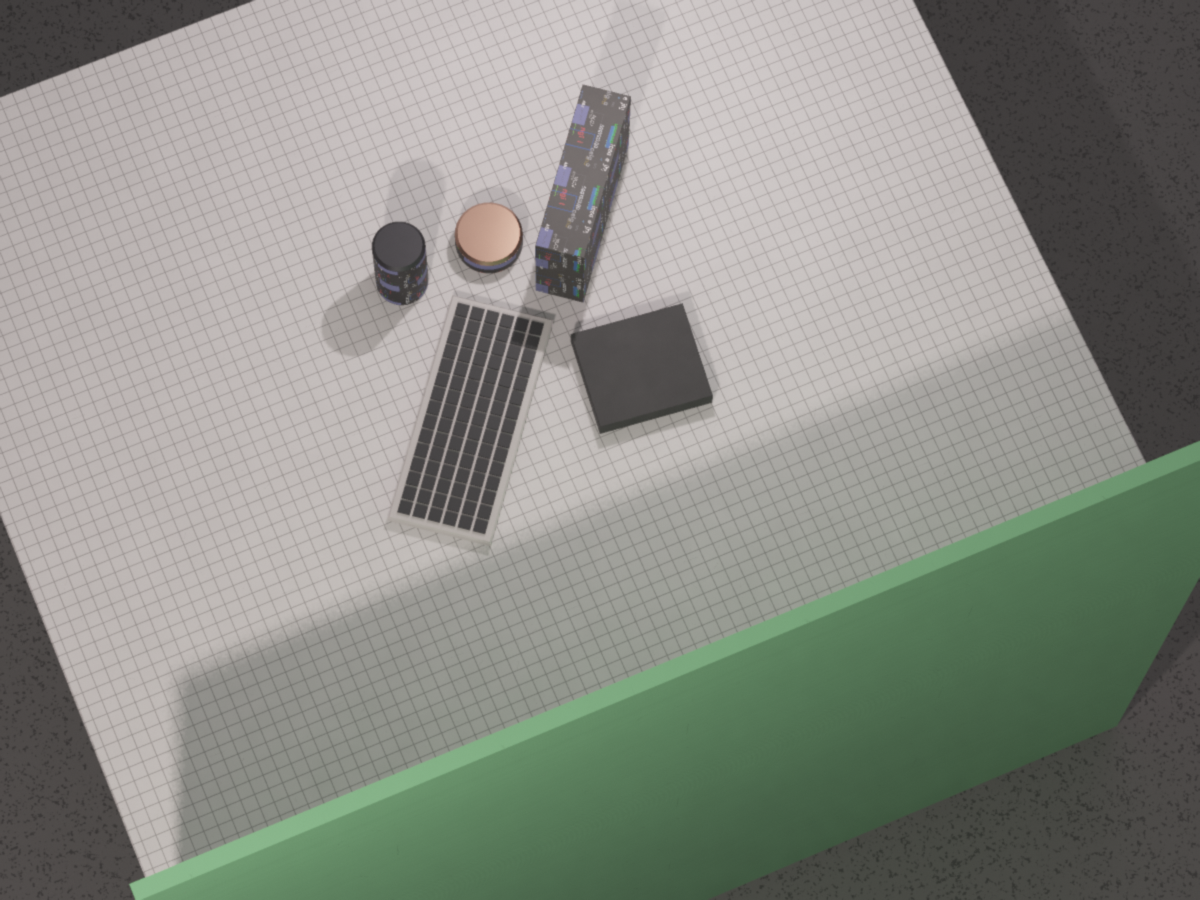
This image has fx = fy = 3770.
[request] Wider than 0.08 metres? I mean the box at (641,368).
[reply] Yes.
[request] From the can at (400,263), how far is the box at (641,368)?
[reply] 0.33 metres.
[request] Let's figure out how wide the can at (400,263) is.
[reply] 0.06 metres.
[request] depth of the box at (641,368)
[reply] 4.64 metres.
